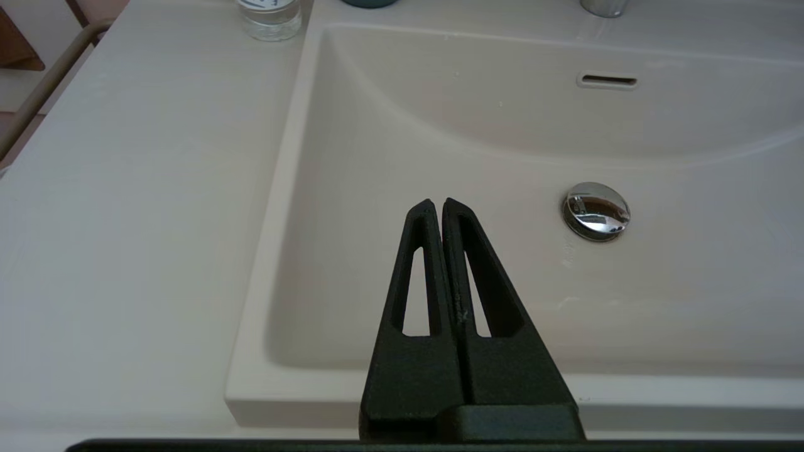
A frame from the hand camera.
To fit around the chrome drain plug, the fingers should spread three inches.
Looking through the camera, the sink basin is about eighteen inches away.
